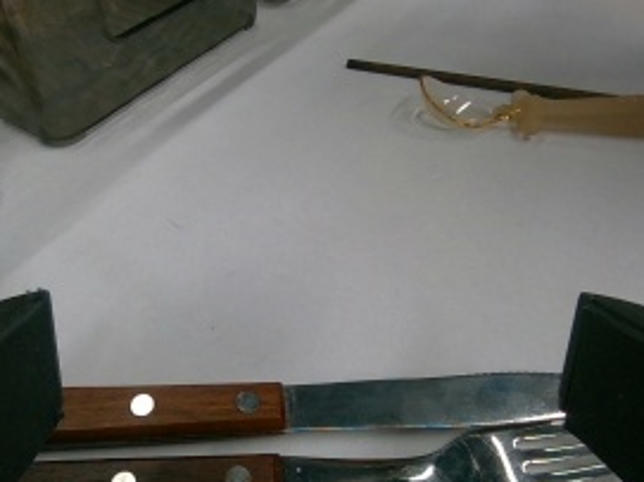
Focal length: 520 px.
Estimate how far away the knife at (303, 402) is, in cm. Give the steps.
Physical size ≈ 1.2 cm
Edges: (303, 385), (305, 430)
Size in pixels = √((305 − 303)² + (430 − 385)²) = 45 px
Depth = focal length × physical size ÷ size in pixels = 520 × 1.2 ÷ 45 = 13.9 cm
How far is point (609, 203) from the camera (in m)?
0.210
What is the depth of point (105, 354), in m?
0.153
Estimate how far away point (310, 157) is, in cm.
21.7
